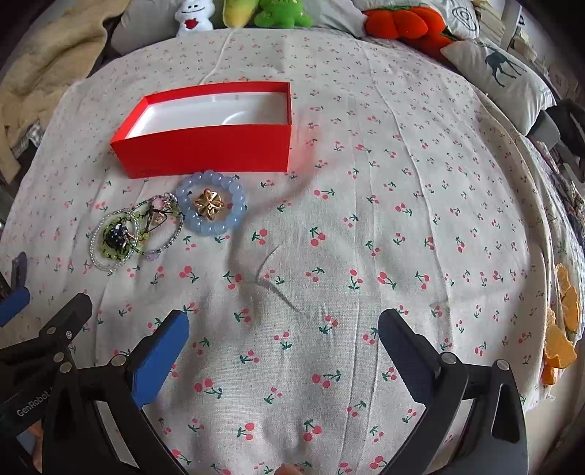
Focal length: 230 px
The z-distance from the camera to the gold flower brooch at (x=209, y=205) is 186 mm.
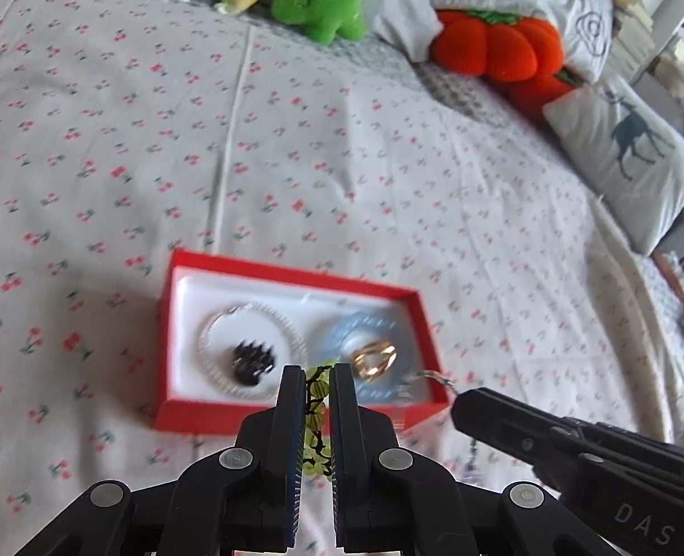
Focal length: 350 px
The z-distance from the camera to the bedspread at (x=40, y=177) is 257 mm.
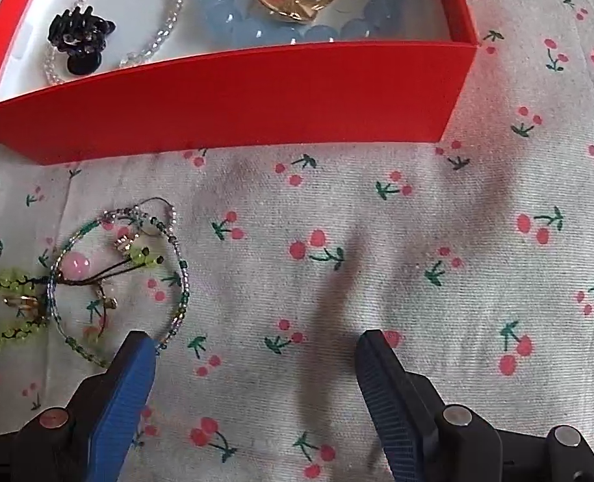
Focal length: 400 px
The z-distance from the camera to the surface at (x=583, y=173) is 118 mm.
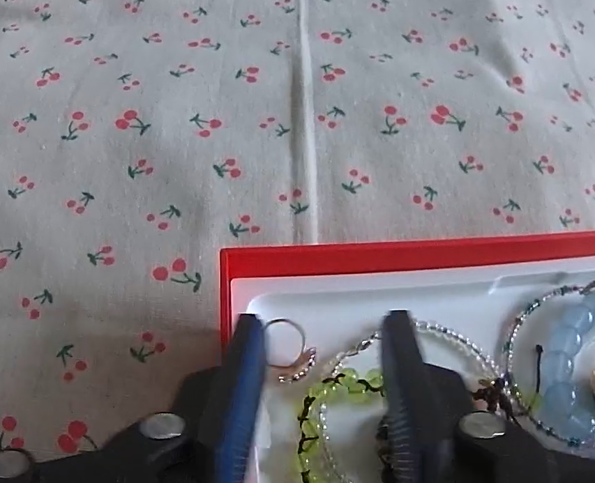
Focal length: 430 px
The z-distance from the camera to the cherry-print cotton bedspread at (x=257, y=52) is 280 mm.
